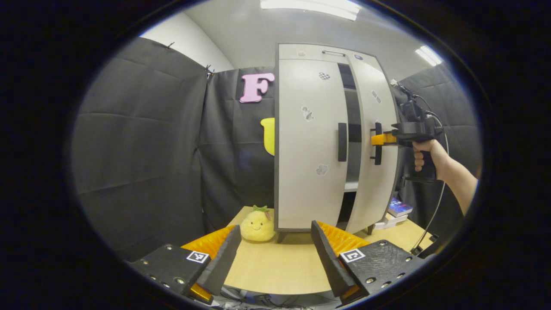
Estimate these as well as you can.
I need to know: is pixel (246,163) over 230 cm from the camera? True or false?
False.
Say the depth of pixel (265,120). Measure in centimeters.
105.6 cm.
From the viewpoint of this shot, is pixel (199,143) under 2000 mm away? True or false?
True.
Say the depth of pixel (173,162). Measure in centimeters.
74.0 cm.
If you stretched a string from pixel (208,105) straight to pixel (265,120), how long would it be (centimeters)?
53.4 cm.
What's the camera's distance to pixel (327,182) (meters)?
0.519 m.
